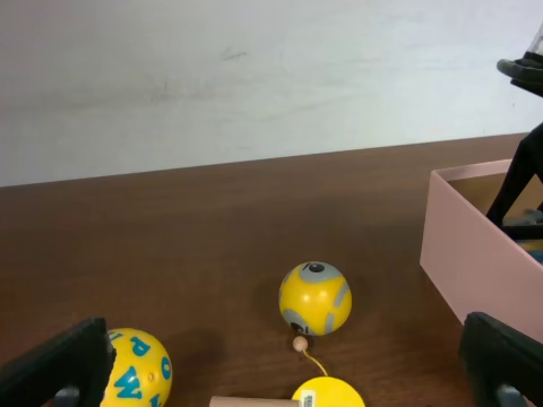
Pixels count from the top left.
Q1. Would you say the spot at column 444, row 39 lies more than 38 inches from where the camera is?
A1. no

Q2. Find the distance between the spot at column 131, row 243 and the camera. (in inches)
A2. I'd say 17.7 inches.

Q3. how far away is the spot at column 352, row 225 from the camera in this shot
(in inches)
A3. Its depth is about 16.7 inches.

Q4. How distant is the spot at column 131, row 243 from the spot at column 94, row 268, in inches?
A4. It comes to 2.0 inches.

Q5. At what distance from the camera does the spot at column 378, row 224 appear, in inches?
A5. It's about 16.6 inches away.

Q6. how far apart the spot at column 444, row 39 and the spot at column 352, row 225
(in inches)
A6. It's about 13.3 inches.

